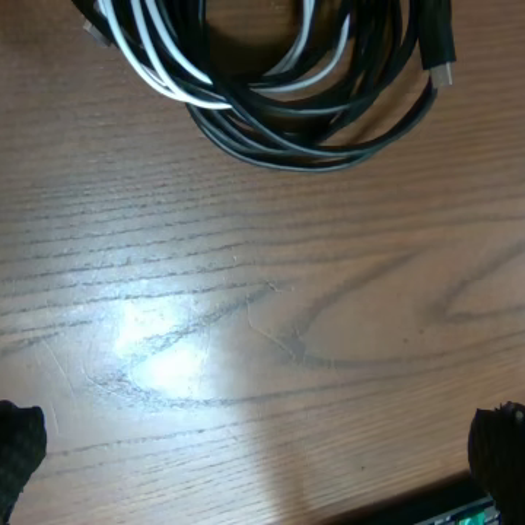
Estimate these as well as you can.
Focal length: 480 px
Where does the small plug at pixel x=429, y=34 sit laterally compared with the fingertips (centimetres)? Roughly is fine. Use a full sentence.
The lateral offset of the small plug at pixel x=429, y=34 from the gripper fingertips is 6cm to the right.
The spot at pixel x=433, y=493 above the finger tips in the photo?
No.
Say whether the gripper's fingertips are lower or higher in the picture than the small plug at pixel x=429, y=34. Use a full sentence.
The gripper's fingertips are lower in the picture.
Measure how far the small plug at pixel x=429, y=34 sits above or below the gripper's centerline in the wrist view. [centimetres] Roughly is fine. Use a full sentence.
Looking through the wrist camera, the vertical separation between the gripper's forward line and the small plug at pixel x=429, y=34 is 7cm up.
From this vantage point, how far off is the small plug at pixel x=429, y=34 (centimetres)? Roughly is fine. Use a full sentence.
The scene depth at the small plug at pixel x=429, y=34 is 17cm.
